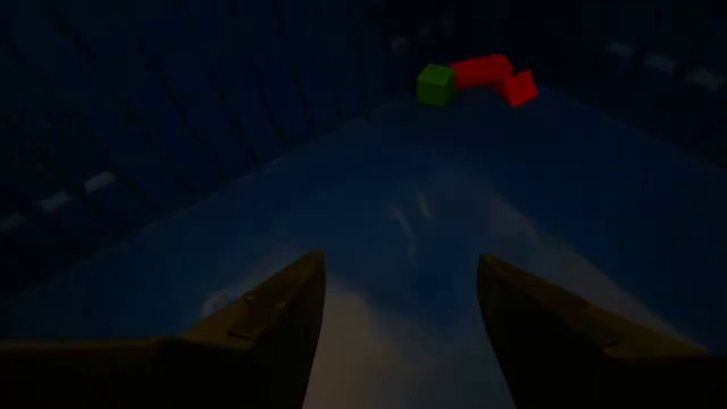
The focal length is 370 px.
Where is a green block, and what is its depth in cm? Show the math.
Position in the image: (435, 80)
Opposite edges: (432, 104), (439, 66)
Size in pixels = √((439 − 432)² + (104 − 66)²) = 39 px
Actual size ≈ 3.7 cm
Distance from the camera = focal length × actual size ÷ size in pixels = 370 × 3.7 ÷ 39 = 35.1 cm
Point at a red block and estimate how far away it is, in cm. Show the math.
Position in the image: (481, 72)
Opposite edges: (457, 77), (510, 65)
Size in pixels = √((510 − 457)² + (77 − 65)²) = 54 px
Actual size ≈ 5.7 cm
Distance from the camera = focal length × actual size ÷ size in pixels = 370 × 5.7 ÷ 54 = 39.1 cm
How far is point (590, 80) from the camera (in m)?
0.337
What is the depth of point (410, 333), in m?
0.238
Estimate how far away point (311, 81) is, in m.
0.329
